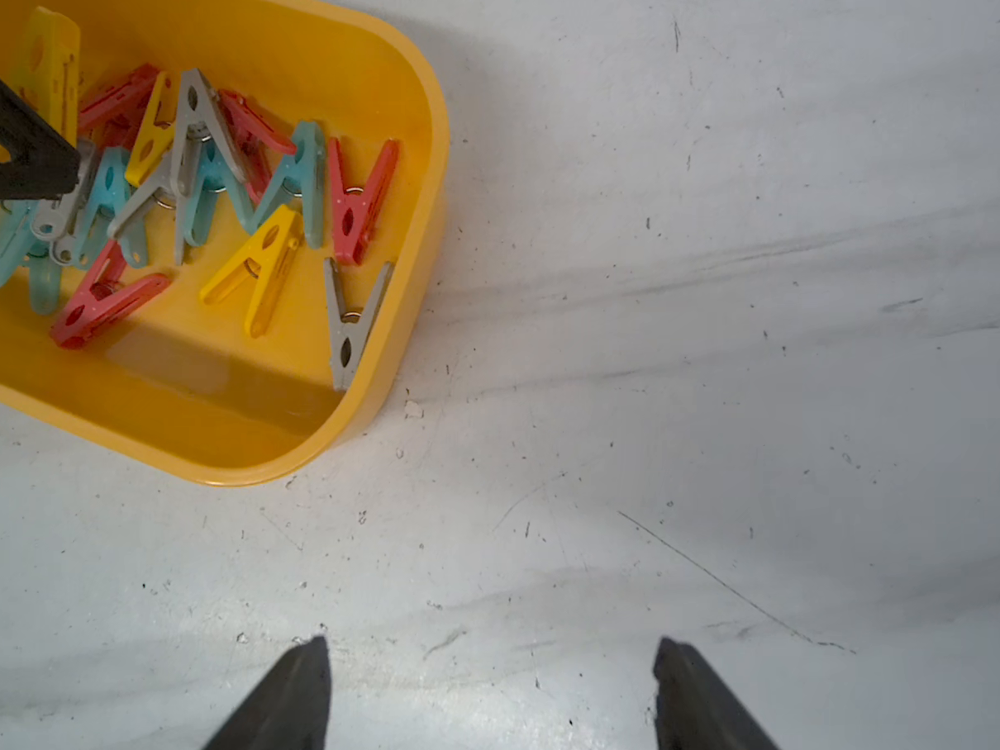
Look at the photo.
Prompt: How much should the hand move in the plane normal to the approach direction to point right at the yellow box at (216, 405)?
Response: left: 0.128 m / down: 0.042 m

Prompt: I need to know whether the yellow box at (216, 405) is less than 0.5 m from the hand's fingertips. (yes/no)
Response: yes

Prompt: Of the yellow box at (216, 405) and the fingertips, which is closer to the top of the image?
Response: the yellow box at (216, 405)

